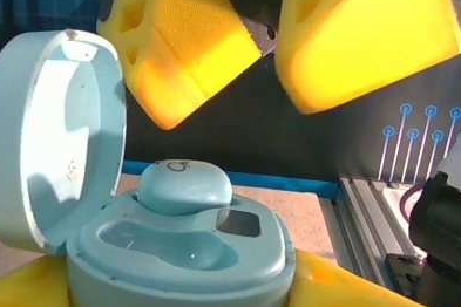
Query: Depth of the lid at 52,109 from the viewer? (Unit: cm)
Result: Approximately 9.2 cm
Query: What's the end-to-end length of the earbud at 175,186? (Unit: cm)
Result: Approximately 1.9 cm
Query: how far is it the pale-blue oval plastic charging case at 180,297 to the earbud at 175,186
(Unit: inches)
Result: Approximately 1.0 in
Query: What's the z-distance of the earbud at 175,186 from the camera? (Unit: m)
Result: Approximately 0.090 m
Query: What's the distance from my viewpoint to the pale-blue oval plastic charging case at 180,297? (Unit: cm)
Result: Approximately 6.8 cm
